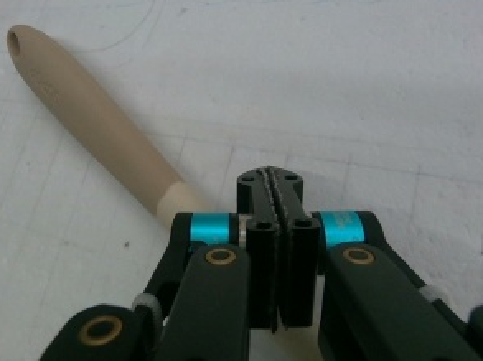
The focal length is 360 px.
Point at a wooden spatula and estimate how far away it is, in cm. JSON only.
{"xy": [93, 112], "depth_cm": 13.0}
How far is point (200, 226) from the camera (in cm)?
8.2
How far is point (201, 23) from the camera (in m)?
0.143
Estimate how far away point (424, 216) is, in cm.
10.0
